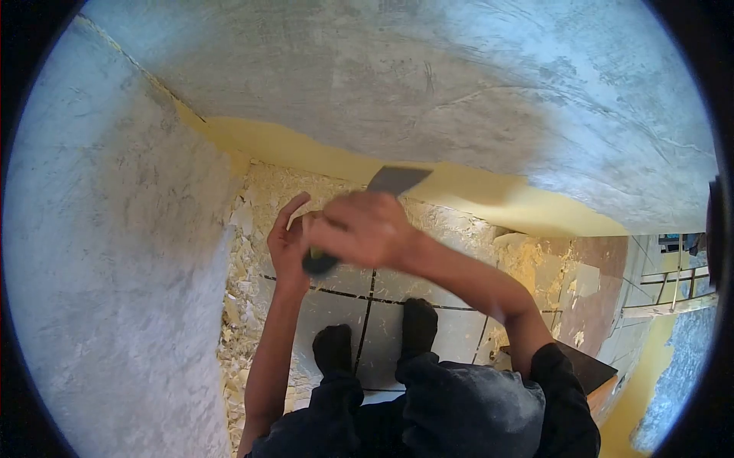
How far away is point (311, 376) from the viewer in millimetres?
555

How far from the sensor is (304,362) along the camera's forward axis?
0.555 m

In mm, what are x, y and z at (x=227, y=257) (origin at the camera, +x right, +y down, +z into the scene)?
(-336, 57, 506)

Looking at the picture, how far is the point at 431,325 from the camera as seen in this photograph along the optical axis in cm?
55.8

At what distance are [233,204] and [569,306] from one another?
1184 millimetres

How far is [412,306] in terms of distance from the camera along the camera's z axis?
557 mm

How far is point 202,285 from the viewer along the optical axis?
39.4cm

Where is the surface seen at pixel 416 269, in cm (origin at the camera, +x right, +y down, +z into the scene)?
(6.0, 4.1, 26.5)

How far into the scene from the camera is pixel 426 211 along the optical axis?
0.572 m

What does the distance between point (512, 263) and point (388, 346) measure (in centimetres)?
43.5

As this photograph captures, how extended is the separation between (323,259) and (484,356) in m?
0.686

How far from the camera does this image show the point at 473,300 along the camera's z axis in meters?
0.295

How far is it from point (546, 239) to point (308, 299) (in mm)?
768

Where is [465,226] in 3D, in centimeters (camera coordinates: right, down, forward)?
(26.7, -2.2, 57.9)

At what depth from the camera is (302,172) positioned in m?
0.534

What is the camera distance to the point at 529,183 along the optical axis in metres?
0.254
